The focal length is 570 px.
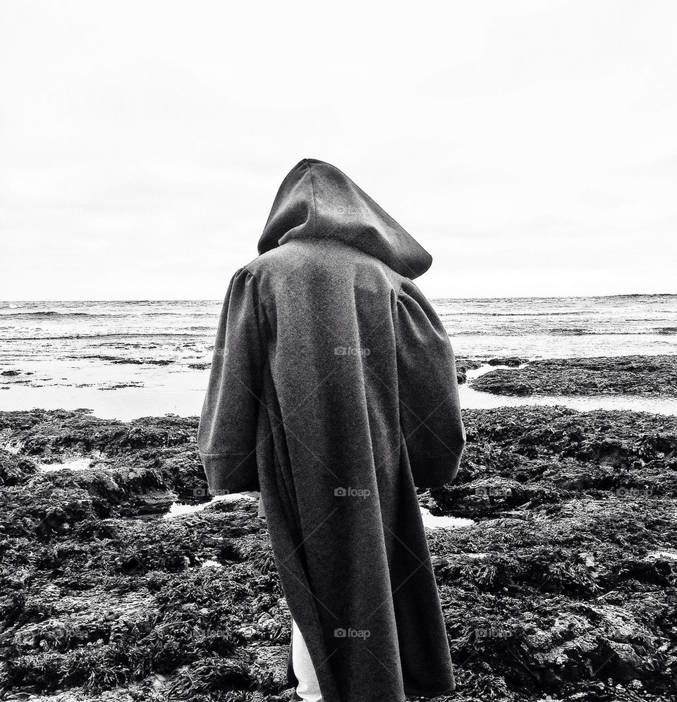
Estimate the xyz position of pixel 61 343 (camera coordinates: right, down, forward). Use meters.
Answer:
(-9.84, -0.26, 20.06)

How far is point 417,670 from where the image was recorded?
1965mm

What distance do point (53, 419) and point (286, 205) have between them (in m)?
6.28

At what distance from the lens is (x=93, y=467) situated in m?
5.41

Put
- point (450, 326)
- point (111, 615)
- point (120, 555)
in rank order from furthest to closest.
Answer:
point (450, 326), point (120, 555), point (111, 615)

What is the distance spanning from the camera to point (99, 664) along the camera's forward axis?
2.45 metres

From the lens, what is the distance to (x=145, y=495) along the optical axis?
4.74 m

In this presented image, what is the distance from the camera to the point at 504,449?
5613mm

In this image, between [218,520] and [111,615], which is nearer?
[111,615]

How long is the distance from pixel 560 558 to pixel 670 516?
1165 mm

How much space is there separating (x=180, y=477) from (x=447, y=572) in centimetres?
277

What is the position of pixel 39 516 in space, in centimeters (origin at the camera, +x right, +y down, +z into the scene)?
(-206, 114, 389)

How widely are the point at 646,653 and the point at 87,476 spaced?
13.1ft

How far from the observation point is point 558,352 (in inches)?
612

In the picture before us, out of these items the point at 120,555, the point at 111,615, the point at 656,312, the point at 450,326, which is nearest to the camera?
the point at 111,615

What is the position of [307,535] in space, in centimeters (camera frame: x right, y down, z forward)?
(-10, 58, 179)

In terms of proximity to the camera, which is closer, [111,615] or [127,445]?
[111,615]

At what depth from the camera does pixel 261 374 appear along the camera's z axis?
1831mm

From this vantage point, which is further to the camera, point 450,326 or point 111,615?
point 450,326

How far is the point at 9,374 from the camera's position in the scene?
466 inches

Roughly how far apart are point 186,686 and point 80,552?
58.8 inches

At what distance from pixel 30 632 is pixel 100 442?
3629 millimetres

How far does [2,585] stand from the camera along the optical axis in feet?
10.2
